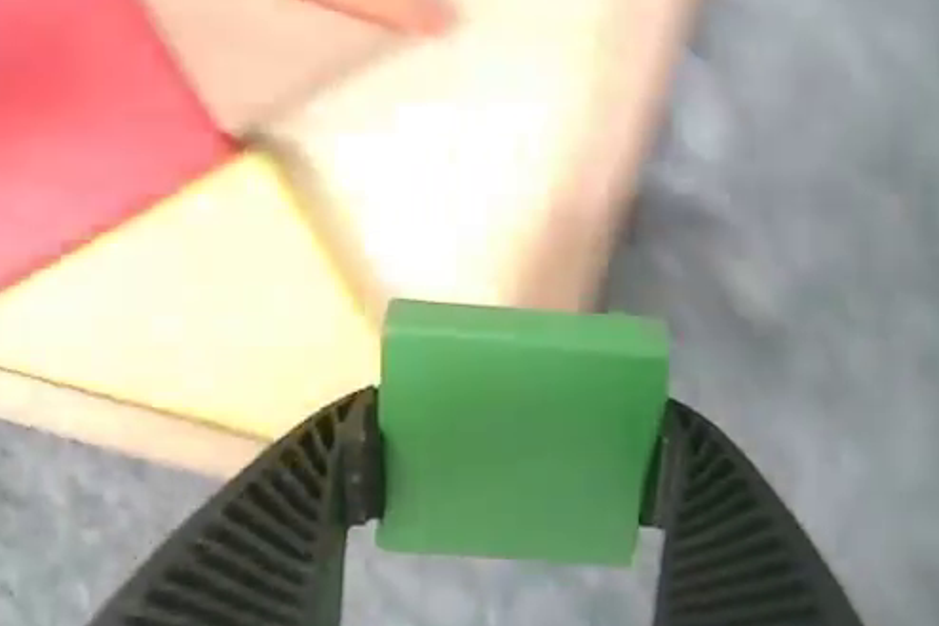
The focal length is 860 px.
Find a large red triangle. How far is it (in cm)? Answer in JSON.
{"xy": [61, 122], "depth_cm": 14.8}
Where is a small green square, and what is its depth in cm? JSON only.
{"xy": [517, 413], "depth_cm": 11.6}
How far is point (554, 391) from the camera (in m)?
0.114
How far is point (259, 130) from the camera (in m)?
0.151
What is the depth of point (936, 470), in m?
0.177
